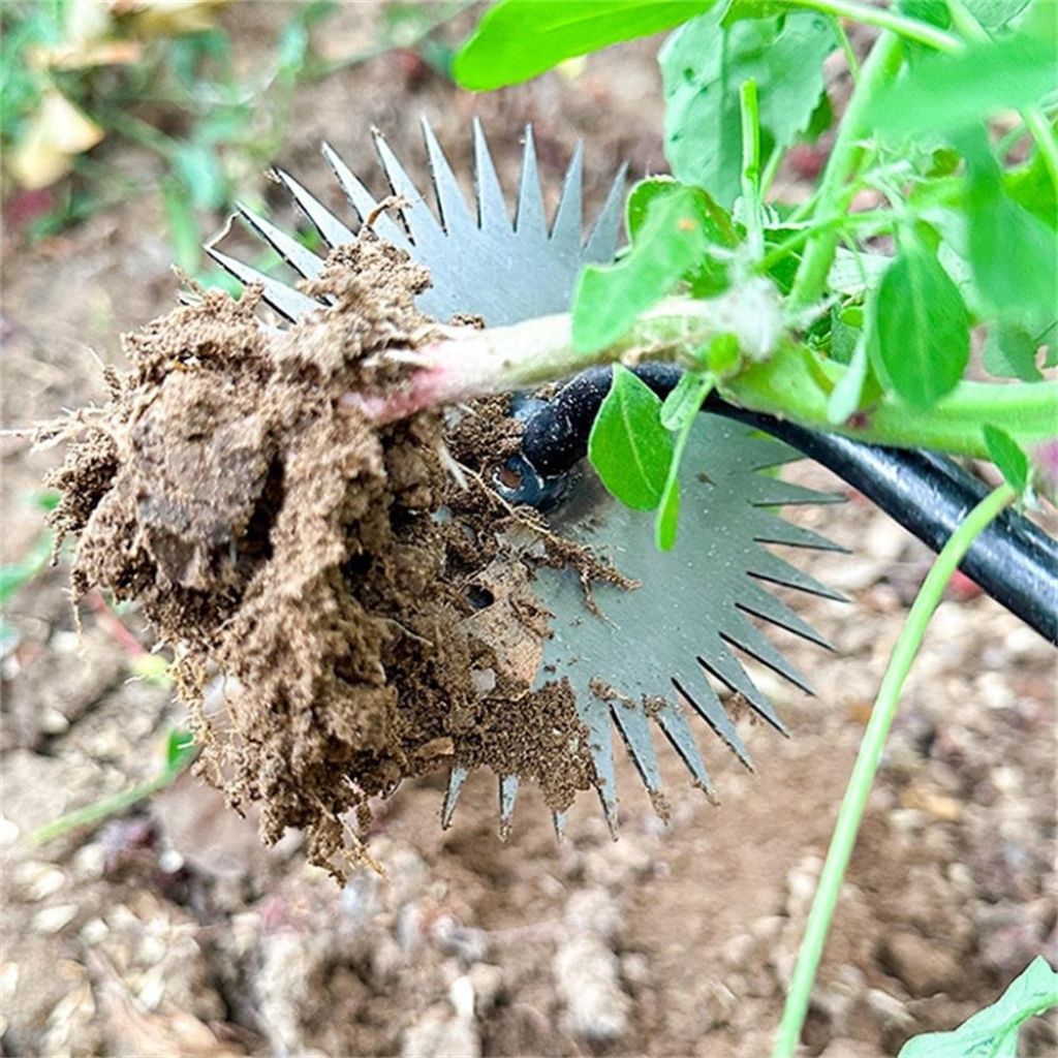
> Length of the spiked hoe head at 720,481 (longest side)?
Taking its longest dimension, the spiked hoe head at 720,481 measures about 12.2 cm.
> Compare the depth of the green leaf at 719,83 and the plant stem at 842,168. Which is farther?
Depth comparison of the green leaf at 719,83 and the plant stem at 842,168: the farther is the green leaf.
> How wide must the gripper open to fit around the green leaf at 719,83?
The breadth of the green leaf at 719,83 is about 2.8 cm.
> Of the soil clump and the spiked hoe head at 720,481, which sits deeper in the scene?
Seen from the camera, of the soil clump and the spiked hoe head at 720,481 the further one is the spiked hoe head.
